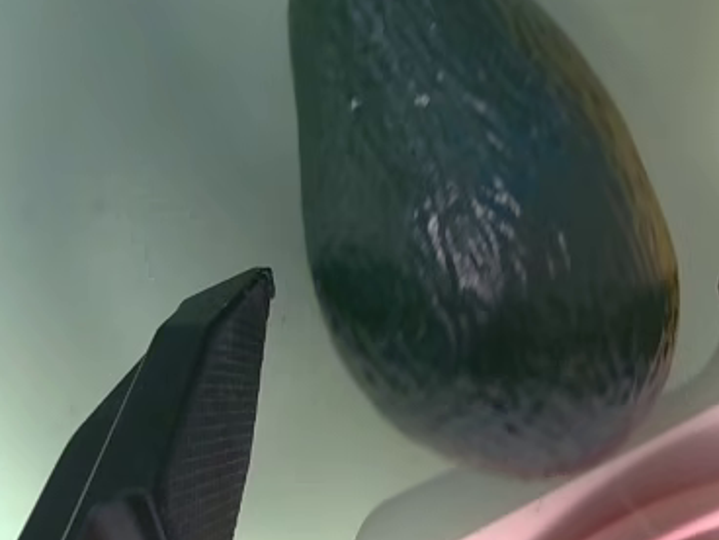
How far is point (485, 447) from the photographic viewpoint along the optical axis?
12.0 cm

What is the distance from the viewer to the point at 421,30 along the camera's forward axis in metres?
0.110

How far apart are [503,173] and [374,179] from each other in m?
0.019

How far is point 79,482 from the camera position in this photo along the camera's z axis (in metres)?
0.081

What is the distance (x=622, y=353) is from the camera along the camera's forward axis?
0.366ft

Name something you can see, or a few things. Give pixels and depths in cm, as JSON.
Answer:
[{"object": "avocado", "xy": [483, 190], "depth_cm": 10.6}]

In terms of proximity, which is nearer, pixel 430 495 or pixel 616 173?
pixel 616 173

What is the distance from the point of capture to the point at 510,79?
0.108 m

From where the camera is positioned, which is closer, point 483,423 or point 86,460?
point 86,460

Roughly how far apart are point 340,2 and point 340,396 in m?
0.078

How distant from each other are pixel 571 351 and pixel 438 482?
0.072 meters

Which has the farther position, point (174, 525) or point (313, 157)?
point (313, 157)

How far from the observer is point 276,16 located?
124mm

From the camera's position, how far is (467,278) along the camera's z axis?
0.108 metres

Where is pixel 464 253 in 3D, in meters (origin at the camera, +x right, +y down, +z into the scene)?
(0.015, -0.002, 0.108)

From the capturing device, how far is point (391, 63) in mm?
111

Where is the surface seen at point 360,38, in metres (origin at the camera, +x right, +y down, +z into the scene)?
(0.000, -0.034, 0.113)

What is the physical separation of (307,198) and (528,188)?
38 millimetres
